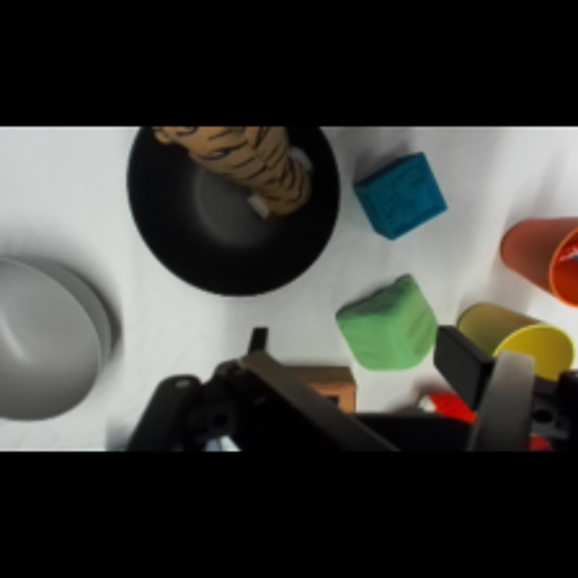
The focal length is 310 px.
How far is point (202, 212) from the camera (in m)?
0.322
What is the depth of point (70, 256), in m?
0.336
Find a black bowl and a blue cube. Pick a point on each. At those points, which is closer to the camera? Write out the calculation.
Black bowl: pixel (202, 225), depth ≈ 32.4 cm
Blue cube: pixel (403, 194), depth ≈ 27.5 cm
Compare the depths: 27.5 < 32.4
Answer: blue cube
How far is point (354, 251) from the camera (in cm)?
33.9
